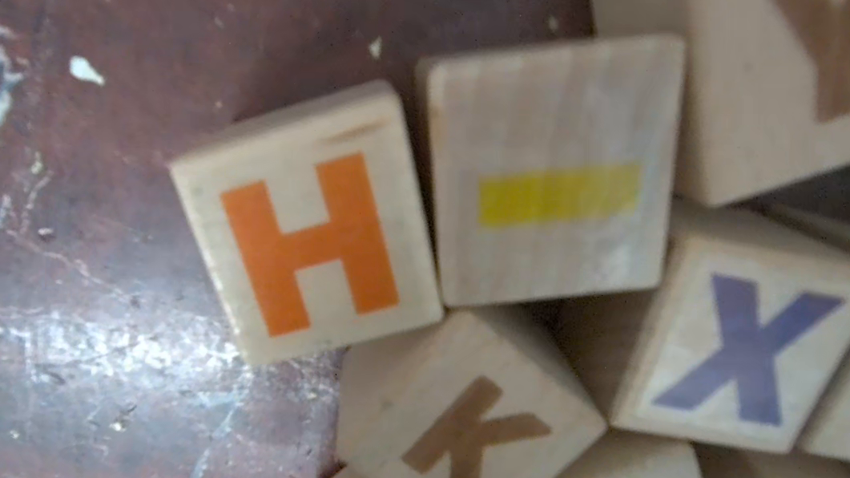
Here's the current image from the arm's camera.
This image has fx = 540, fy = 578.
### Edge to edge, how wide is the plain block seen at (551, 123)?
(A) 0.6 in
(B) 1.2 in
(B) 1.2 in

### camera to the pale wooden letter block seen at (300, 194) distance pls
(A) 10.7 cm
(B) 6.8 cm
(B) 6.8 cm

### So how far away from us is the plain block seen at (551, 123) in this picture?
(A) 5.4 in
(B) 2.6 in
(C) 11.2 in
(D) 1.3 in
(B) 2.6 in

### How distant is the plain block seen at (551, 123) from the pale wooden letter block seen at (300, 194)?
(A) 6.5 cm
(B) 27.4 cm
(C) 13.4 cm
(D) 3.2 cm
(D) 3.2 cm

